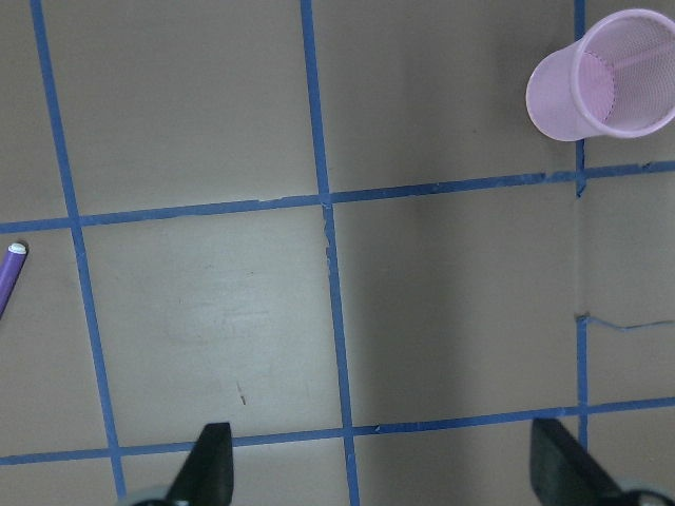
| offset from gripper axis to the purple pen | 32.4 centimetres to the left; 2.0 centimetres up. |
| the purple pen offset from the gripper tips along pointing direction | 30.6 centimetres. |
